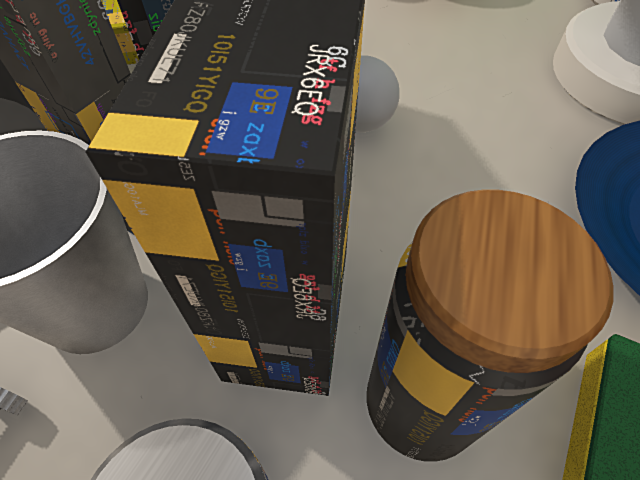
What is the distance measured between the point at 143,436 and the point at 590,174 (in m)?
0.324

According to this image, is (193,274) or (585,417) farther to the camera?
(585,417)

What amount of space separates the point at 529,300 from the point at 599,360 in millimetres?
160

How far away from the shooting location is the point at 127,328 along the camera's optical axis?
27.2 cm

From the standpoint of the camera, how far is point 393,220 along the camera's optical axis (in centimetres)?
32.5

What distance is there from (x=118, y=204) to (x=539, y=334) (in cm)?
11.8

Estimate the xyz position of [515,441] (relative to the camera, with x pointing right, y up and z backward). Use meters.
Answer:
(0.103, -0.106, -0.243)

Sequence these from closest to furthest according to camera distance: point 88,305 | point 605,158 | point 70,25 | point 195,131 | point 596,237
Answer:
point 195,131 < point 70,25 < point 88,305 < point 596,237 < point 605,158

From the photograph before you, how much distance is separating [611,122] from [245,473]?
0.381 meters

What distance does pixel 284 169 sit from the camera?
10.8cm

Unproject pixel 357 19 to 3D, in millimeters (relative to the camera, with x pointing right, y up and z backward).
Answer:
(12, 68, -143)

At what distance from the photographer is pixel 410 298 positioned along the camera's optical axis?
139 millimetres

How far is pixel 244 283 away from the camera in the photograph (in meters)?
0.158

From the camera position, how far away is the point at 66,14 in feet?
0.643

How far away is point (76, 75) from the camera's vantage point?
0.697 ft

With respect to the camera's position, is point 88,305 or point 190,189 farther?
point 88,305

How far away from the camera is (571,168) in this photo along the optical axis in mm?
352
